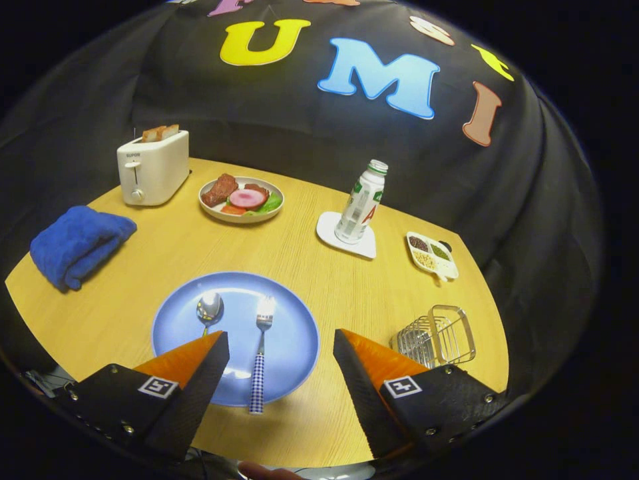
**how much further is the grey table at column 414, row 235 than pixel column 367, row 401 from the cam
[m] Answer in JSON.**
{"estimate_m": null}

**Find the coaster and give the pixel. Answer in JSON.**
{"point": [330, 231]}

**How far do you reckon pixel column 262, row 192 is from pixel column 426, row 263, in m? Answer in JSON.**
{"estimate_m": 0.456}

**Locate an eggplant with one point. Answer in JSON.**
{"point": null}

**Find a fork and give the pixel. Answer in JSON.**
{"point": [261, 347]}

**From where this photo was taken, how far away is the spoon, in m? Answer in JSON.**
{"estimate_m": 0.236}

